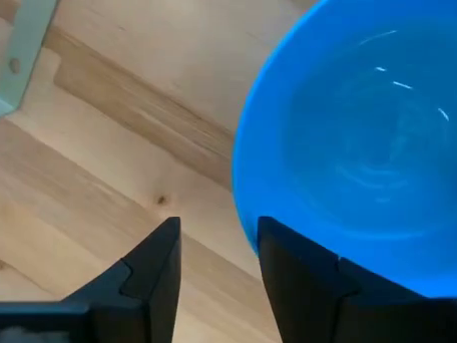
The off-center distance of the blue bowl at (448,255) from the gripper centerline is 93 mm right.
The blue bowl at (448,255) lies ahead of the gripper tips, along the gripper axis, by 17 mm.
